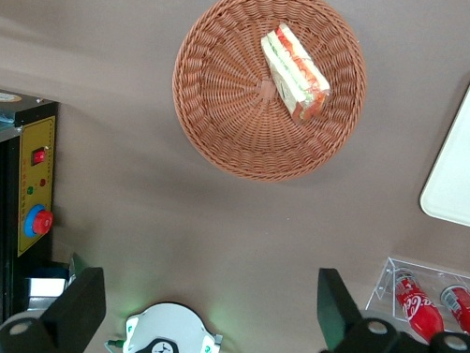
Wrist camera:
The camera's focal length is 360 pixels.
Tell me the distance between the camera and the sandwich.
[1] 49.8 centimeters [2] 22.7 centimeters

1

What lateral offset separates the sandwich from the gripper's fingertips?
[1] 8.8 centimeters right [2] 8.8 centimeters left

1

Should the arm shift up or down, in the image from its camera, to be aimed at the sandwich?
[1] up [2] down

1

